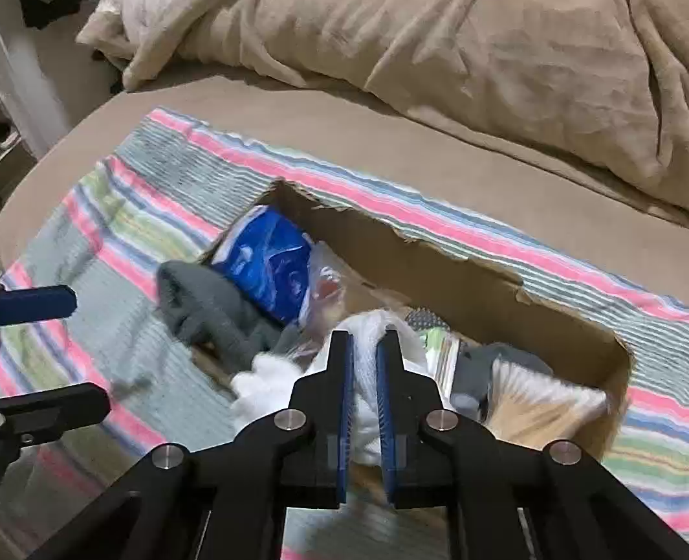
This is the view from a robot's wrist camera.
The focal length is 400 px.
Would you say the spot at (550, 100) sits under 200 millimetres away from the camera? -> No.
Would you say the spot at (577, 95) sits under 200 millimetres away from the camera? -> No.
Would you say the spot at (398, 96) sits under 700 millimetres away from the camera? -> Yes.
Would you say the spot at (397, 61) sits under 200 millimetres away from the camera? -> No.
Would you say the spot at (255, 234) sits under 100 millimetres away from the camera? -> No.
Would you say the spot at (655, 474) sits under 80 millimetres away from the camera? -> No.
